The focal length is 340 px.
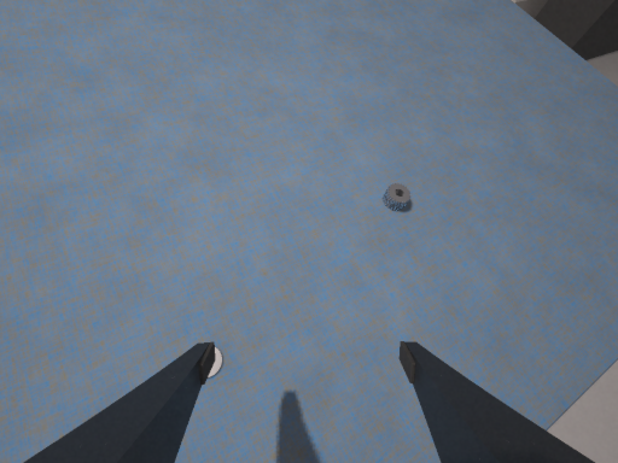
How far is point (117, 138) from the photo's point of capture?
343 millimetres

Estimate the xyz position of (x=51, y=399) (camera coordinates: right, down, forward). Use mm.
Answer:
(-175, 115, 230)

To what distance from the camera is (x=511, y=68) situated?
550mm

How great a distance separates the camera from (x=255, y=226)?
1.060 feet

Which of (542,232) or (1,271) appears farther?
(542,232)

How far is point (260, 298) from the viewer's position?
29.0cm

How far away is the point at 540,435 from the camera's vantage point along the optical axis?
9.6 centimetres

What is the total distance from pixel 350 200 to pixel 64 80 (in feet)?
1.10

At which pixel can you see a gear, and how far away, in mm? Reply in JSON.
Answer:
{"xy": [396, 197], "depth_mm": 352}

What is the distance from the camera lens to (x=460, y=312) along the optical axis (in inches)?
12.53

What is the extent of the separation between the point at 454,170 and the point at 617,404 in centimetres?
106.1

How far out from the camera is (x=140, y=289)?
27.5 centimetres

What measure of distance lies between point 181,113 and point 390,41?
346 mm

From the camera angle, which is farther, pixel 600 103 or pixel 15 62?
pixel 600 103

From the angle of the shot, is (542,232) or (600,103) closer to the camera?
(542,232)

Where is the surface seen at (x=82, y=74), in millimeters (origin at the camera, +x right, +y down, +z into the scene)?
(-252, -175, 375)

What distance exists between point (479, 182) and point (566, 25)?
1.92 metres

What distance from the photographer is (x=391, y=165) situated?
1.294 feet
